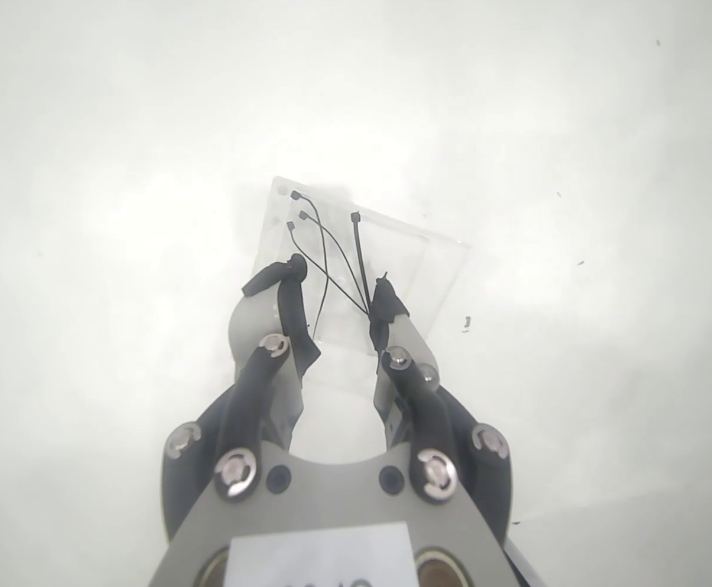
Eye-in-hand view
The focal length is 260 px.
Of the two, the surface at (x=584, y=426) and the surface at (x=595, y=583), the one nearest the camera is the surface at (x=584, y=426).
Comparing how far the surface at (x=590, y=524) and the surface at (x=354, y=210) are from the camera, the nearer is the surface at (x=354, y=210).
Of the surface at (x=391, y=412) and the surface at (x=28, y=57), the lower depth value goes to the surface at (x=391, y=412).
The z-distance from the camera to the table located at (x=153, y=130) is 13.6cm.
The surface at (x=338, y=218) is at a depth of 15.7cm.
